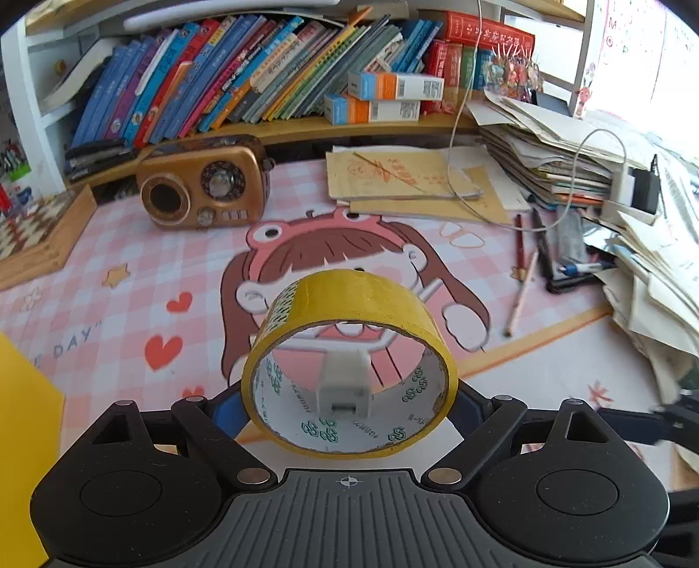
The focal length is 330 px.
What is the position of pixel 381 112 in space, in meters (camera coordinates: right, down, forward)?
(0.046, -0.286, 0.432)

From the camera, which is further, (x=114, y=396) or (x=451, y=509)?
(x=114, y=396)

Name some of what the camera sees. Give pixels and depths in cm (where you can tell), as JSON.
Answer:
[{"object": "tape roll", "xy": [350, 363], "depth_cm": 14.9}, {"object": "yellow panel", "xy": [22, 415]}, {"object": "tan notebook", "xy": [402, 174], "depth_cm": 37.7}, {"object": "pink cartoon desk mat", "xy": [131, 279], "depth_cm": 26.2}, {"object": "bronze radio", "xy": [203, 187], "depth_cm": 27.4}]

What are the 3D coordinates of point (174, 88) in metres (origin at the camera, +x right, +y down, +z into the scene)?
(-0.262, -0.317, 0.356)

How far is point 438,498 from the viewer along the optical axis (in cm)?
5.2

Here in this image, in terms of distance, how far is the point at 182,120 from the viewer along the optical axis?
1.307 ft

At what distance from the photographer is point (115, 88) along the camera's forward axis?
0.31 metres

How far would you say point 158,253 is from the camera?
0.943 ft

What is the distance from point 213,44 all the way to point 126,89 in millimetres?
150

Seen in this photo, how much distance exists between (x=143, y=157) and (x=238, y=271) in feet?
1.00

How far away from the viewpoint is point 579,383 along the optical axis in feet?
0.66

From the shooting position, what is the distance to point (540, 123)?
0.35 metres

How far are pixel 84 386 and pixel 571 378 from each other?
378 millimetres

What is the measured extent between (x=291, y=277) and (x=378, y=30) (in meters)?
0.42

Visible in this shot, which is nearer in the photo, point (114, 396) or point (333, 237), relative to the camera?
point (114, 396)

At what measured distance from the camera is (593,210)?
36.4 cm

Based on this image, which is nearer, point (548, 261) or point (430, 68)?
point (548, 261)

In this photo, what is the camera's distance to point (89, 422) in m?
0.17
